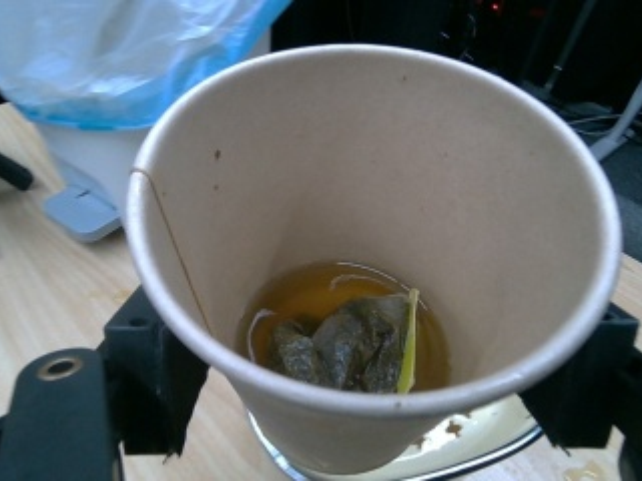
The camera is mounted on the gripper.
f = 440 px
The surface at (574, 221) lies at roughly 7.1 cm from the camera.
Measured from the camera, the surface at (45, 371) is 6.3 cm away.
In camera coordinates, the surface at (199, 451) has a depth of 27.6 cm.
